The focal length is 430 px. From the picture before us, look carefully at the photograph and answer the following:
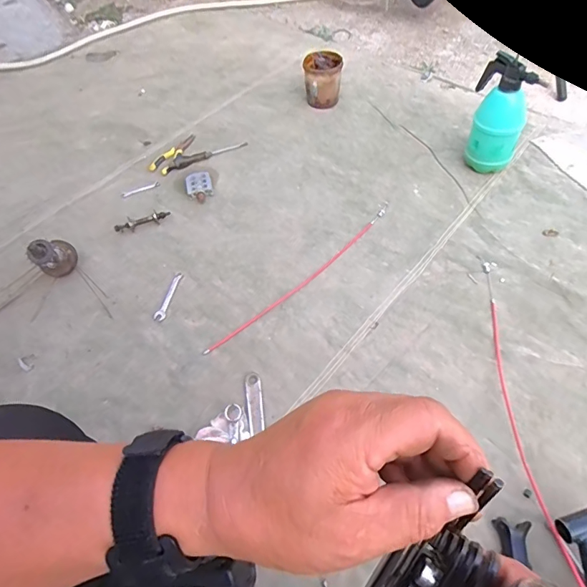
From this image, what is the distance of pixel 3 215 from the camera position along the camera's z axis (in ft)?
3.845

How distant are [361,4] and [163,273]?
1.386 meters

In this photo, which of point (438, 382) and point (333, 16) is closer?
point (438, 382)

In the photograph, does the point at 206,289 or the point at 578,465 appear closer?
the point at 578,465

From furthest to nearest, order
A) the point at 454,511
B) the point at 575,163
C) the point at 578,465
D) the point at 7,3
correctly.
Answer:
the point at 7,3
the point at 575,163
the point at 578,465
the point at 454,511

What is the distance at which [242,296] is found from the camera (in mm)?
986

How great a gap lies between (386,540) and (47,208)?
1.260 m

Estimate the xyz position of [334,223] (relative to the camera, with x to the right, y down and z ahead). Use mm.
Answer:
(105, -177, 1094)

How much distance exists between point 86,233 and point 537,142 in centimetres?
125.3

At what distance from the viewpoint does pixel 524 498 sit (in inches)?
28.34

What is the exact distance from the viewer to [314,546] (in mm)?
188

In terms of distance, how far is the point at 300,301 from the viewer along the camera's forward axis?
95.7 cm

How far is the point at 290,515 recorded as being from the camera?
0.189 m

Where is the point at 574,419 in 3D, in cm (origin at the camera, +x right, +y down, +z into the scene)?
(51.5, 23.0, 78.9)

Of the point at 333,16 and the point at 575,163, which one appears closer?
the point at 575,163

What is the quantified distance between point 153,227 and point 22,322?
367 mm

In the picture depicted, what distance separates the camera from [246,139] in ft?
4.151

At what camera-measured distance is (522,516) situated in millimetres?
703

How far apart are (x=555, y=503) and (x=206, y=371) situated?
655mm

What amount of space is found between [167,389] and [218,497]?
0.685 m

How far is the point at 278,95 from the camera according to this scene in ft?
4.584

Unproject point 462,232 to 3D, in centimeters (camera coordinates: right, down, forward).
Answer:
(41.4, -15.0, 105.3)

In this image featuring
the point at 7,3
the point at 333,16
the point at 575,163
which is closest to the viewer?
the point at 575,163
